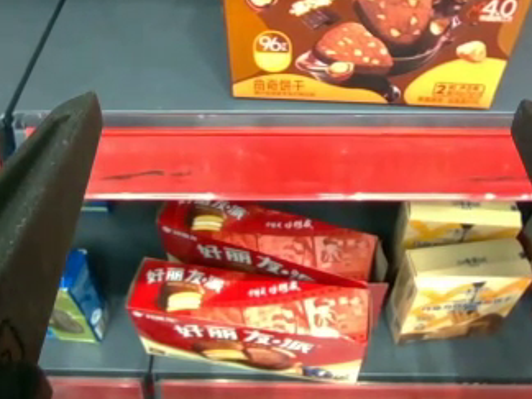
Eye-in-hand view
- lens-to-brown box at (463, 283) distance: 0.52 m
- the brown box at (463, 283) width, estimated: 0.14 m
